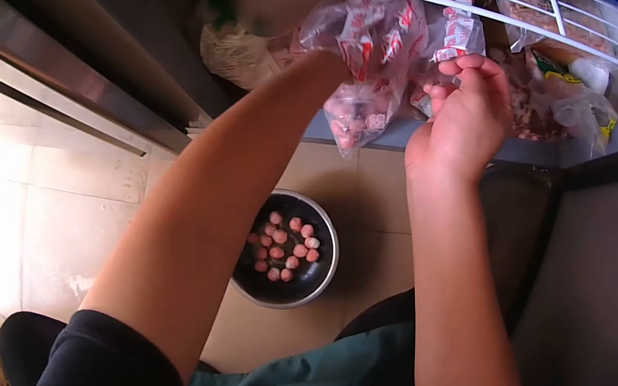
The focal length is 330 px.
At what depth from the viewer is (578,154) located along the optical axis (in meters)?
0.41

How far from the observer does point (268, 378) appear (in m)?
0.38

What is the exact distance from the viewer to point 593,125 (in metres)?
0.32

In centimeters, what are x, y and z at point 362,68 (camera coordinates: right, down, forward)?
(6.5, -15.2, 37.4)

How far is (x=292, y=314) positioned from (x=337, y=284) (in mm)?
119

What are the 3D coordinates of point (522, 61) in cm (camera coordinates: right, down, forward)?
(36.2, -21.7, 43.0)

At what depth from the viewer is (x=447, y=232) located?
0.22 metres

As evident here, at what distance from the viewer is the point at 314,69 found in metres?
0.33

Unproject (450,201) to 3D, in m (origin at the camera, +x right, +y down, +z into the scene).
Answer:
(0.102, 0.007, 0.221)

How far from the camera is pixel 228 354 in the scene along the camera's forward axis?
663 mm

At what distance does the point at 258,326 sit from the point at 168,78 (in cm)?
52.9

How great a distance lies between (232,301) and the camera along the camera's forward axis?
2.166ft

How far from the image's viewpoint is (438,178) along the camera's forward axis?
22.4 centimetres

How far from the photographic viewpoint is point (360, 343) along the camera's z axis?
327mm

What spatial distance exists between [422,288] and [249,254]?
497mm
